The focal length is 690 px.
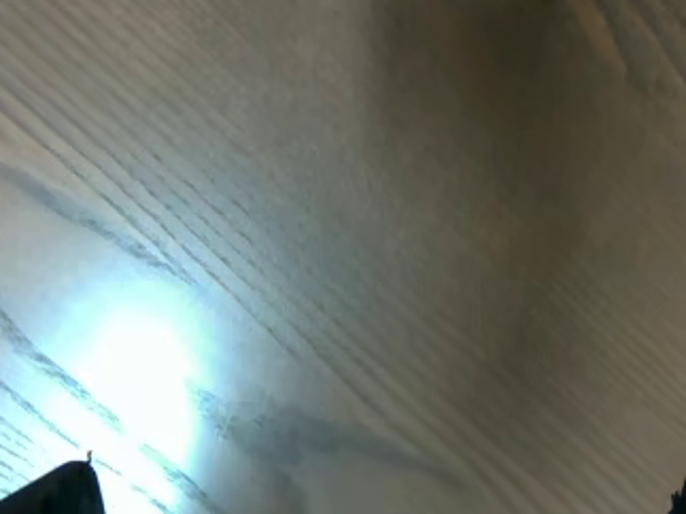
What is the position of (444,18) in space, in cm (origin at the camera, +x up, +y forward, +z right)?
(9.7, 27.8, 4.2)

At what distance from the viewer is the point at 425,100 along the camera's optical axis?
0.928ft

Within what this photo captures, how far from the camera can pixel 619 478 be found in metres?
0.314

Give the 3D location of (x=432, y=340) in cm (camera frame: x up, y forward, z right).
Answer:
(-3.7, 29.9, 3.9)

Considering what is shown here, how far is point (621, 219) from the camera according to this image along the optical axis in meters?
0.295

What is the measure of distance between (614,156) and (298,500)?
0.205 meters

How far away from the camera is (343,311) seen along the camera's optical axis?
29.5 centimetres

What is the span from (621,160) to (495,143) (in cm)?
5.6

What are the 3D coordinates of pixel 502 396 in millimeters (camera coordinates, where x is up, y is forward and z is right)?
(-62, 305, 72)

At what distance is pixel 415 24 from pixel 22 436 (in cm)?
23.7

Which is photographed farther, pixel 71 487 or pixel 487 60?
pixel 487 60

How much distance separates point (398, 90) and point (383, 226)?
56 millimetres

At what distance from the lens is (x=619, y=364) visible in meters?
0.305

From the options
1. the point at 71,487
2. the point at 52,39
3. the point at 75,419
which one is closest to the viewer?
the point at 71,487

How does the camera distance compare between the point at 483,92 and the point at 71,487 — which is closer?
the point at 71,487

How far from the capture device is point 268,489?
307 mm

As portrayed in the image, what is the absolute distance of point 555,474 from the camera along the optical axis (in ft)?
1.025

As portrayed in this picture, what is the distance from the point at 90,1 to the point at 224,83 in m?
0.058

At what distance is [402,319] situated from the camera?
29.7 cm

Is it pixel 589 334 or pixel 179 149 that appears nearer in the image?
pixel 179 149

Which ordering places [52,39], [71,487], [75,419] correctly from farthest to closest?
1. [75,419]
2. [52,39]
3. [71,487]

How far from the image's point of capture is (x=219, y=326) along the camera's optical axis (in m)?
0.294

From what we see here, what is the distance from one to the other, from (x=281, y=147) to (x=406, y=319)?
0.294 ft
